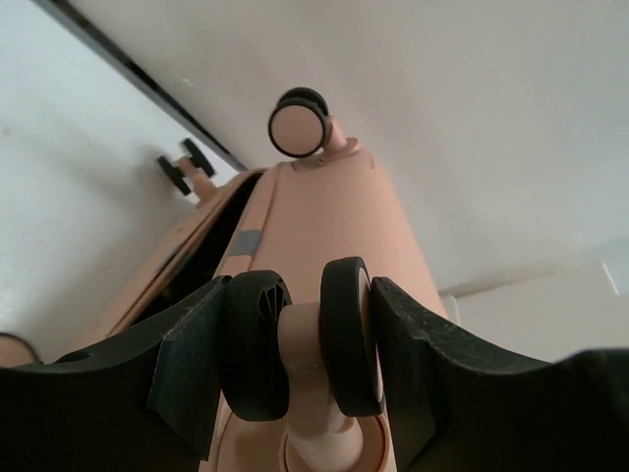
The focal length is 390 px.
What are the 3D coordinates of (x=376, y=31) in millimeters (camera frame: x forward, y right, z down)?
(465, 77, -250)

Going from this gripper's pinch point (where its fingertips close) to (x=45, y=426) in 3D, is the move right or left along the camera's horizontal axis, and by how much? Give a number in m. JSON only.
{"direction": "left", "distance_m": 0.030}

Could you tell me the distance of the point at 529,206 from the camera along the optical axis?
71.4cm

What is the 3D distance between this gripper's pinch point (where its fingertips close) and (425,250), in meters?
0.75

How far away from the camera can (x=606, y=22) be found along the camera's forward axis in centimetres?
44.1

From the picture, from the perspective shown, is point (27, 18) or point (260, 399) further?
point (27, 18)

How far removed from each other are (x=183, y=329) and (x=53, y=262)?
0.32 m

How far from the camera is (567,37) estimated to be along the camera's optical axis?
0.46 m

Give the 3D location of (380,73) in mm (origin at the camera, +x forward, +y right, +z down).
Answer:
(511, 89, -219)

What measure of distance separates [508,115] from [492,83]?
6.6 cm

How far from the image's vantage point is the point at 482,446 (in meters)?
0.06

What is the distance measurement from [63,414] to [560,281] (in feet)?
3.40

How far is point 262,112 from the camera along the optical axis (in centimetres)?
56.9

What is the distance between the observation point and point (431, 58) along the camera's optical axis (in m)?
0.49

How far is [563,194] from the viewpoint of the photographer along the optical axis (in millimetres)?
680

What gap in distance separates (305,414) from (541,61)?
0.54 meters

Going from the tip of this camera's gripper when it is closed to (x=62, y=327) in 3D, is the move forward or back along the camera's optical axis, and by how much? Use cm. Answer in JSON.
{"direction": "forward", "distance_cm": 17.9}

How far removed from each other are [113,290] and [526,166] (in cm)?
62.8

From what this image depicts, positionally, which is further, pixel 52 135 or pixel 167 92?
pixel 167 92

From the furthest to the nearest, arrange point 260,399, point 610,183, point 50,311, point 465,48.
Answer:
point 610,183 > point 465,48 > point 50,311 > point 260,399

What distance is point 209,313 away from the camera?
0.372 feet

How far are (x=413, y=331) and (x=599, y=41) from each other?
1.818 ft

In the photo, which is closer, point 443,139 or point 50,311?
point 50,311

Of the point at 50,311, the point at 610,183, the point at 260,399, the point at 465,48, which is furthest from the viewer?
the point at 610,183

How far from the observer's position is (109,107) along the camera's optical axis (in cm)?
44.2

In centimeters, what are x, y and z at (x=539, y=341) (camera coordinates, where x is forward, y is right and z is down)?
(85.6, 50.8, 23.3)

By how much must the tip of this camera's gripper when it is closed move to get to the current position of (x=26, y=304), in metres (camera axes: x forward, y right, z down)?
(0.161, -0.227, 0.037)
